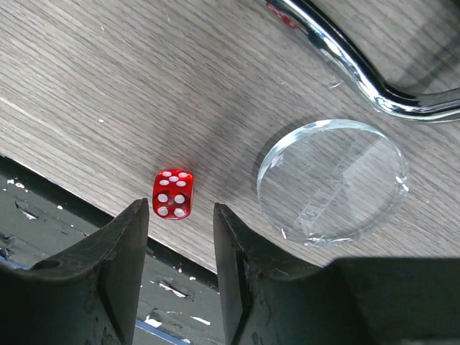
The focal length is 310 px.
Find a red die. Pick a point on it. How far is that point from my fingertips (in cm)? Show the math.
Where the fingertips would meet: at (178, 208), depth ≈ 14.9 cm
Red die: at (173, 183), depth ≈ 13.9 cm
Ahead = object depth - fingertip depth = 13.9 - 14.9 = -1.0 cm
Right of the fingertips ≈ -0.2 cm
Down from the fingertips ≈ -1.2 cm
Distance = √(ahead² + right² + down²) = √((-1.0)² + (-0.2)² + (-1.2)²) = 1.6 cm
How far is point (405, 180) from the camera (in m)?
0.138
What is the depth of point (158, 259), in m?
0.183
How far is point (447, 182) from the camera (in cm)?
13.8
